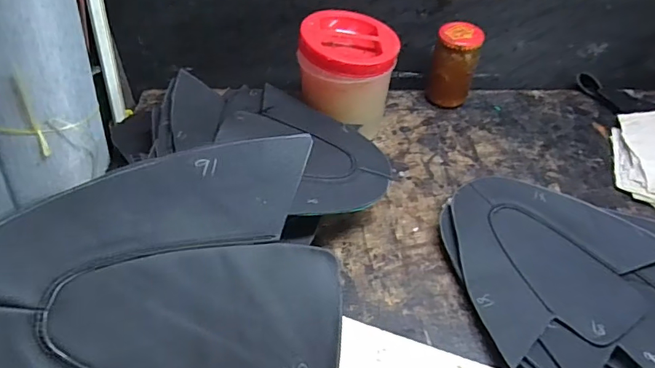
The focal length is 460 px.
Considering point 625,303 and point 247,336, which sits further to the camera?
point 625,303

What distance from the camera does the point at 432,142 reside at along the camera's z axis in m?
0.64

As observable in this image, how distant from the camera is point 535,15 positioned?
2.263ft

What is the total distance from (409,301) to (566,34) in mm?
516

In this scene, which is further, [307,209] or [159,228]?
[307,209]

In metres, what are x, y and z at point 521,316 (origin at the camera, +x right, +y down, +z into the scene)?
(0.177, 0.120, 0.438)

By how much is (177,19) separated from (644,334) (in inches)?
27.16

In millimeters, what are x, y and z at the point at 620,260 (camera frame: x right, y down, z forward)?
(294, 75, 482)

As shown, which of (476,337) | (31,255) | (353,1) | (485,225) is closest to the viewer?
(31,255)

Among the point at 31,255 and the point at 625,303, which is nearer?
the point at 31,255

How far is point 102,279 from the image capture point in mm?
248

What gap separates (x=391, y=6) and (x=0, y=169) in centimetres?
54.3

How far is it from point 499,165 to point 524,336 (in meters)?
0.24

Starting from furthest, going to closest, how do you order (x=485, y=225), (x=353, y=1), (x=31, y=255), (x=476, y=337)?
(x=353, y=1), (x=485, y=225), (x=476, y=337), (x=31, y=255)

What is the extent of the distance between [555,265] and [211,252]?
356mm

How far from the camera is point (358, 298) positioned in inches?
18.27

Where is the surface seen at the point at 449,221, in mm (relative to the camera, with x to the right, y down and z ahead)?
(130, 39, 501)

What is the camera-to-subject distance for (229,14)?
0.68 meters

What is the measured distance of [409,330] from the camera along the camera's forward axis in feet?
1.46

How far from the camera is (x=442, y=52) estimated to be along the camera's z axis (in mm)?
632

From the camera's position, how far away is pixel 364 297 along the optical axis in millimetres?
466

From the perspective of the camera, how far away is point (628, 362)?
419 mm

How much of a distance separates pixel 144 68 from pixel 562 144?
0.65m
